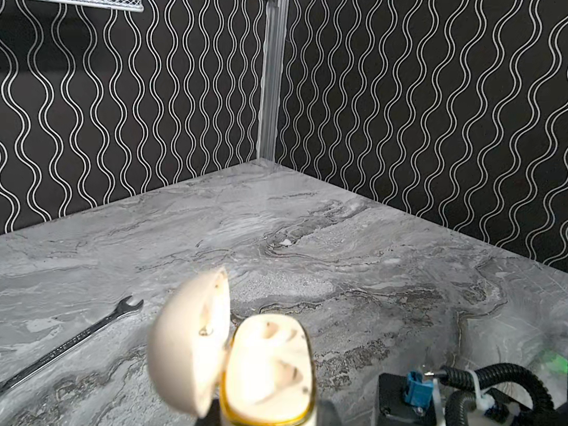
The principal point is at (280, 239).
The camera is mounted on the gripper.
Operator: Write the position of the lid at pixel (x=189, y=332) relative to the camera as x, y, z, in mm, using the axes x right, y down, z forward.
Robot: (-17, 21, 73)
